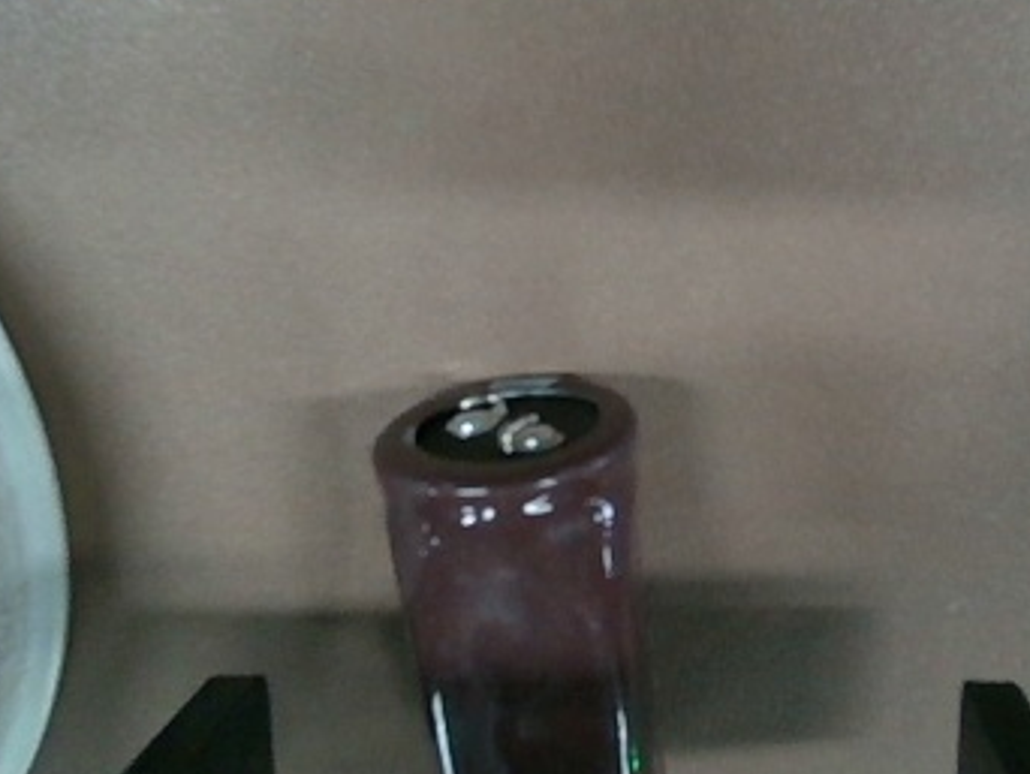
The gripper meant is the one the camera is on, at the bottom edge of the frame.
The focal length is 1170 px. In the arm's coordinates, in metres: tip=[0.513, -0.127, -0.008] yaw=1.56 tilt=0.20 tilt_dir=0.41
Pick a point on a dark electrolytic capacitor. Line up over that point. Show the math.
Dark electrolytic capacitor: pixel (507, 474)
Spot straight below the gripper: (613, 746)
Error right in the picture ≈ -0.010 m
Error up in the picture ≈ 0.054 m
Picture right, in the arm's axes = (cos(yaw), sin(yaw)) = (cos(1.56), sin(1.56)) = (0.011, 1.000)
Picture up, in the arm's axes = (-sin(yaw), cos(yaw)) = (-1.000, 0.011)
Move = error right × picture right + error up × picture up = -0.010 × (0.011, 1.000) + 0.054 × (-1.000, 0.011) = (-0.054, -0.009) m
Target = tip + move = (0.513, -0.127) + (-0.054, -0.009) = (0.459, -0.136) m
Length of the move = √((-0.054)² + (-0.009)²) = 0.055 m
Lined up to begin with (within 0.02 m)? 0.055 ≥ 0.02, so no
